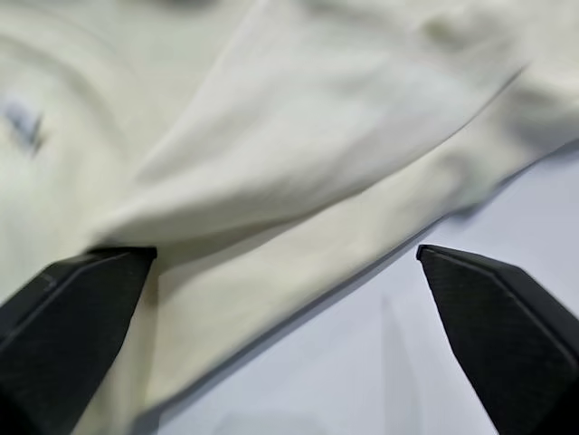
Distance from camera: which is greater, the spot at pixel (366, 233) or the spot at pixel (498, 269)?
The spot at pixel (366, 233)
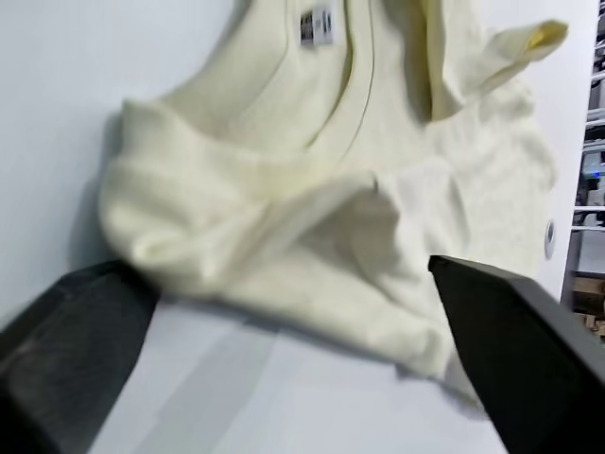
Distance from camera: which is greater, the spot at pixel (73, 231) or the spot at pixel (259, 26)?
The spot at pixel (259, 26)
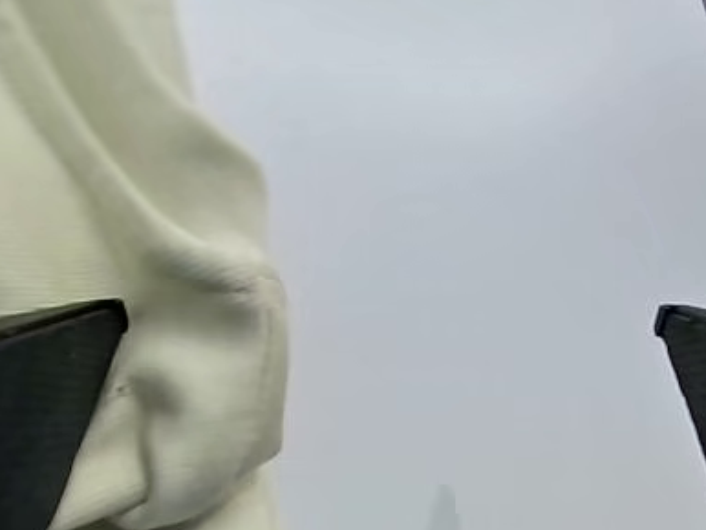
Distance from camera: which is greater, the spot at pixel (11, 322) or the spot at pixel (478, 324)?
The spot at pixel (478, 324)
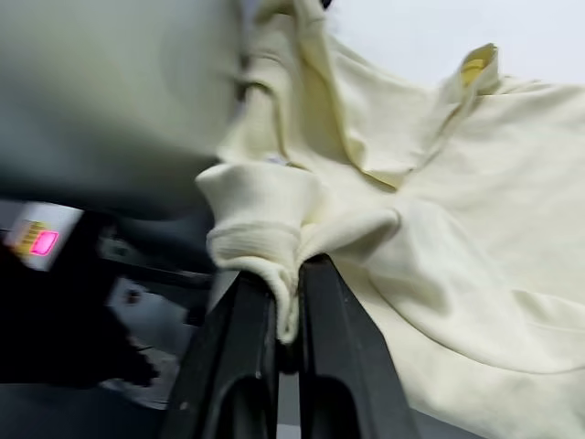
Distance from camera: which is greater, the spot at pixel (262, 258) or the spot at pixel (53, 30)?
The spot at pixel (53, 30)
